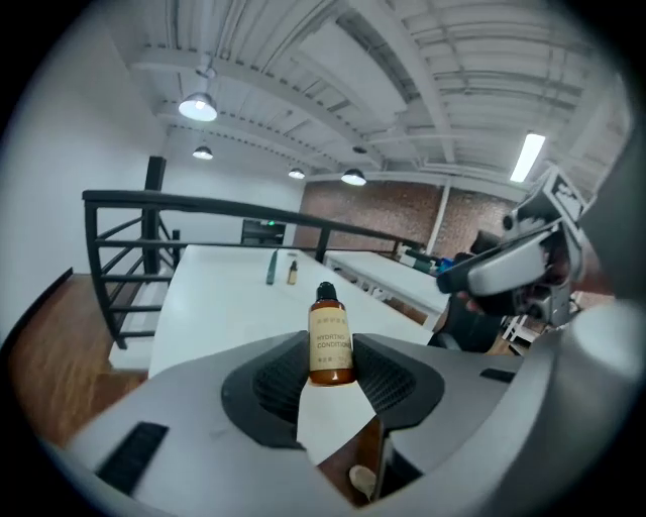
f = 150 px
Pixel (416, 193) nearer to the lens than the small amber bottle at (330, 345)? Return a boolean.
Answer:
False
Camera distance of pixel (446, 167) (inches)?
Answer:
Approximately 92.1 in.
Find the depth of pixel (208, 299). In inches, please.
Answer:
Approximately 12.3 in.
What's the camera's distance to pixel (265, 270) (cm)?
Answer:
That's 56.5 cm.
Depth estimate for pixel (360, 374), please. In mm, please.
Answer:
Looks like 84 mm.
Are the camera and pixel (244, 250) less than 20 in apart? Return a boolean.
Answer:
False
